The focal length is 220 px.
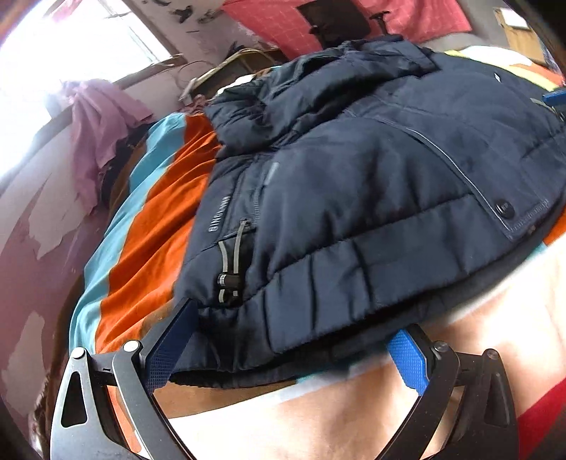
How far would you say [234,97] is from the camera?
0.407m

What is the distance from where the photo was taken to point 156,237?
272 millimetres

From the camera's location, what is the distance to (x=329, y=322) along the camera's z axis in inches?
3.06

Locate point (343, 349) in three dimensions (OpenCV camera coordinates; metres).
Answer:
(0.026, 0.052, 0.086)

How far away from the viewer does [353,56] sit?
248 mm

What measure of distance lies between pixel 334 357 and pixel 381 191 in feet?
0.265

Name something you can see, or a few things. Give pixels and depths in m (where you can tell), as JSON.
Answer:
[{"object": "drawcord toggle", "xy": [228, 283], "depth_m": 0.106}, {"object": "striped blanket", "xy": [155, 226], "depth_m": 0.288}, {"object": "snap button", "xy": [503, 209]}]

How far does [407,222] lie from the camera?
3.39 inches

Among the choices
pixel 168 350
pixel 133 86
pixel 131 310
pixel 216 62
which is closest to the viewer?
pixel 168 350

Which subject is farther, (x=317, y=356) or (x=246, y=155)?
(x=246, y=155)

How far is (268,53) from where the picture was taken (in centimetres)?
104.1

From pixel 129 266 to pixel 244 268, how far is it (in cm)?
24.0

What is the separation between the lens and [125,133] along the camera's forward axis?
1.743 feet

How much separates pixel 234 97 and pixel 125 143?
43.6cm

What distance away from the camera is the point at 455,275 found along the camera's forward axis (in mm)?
67

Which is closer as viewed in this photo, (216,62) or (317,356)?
(317,356)

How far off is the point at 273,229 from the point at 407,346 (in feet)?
0.275

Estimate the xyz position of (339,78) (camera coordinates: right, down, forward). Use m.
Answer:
(0.078, -0.224, 0.242)
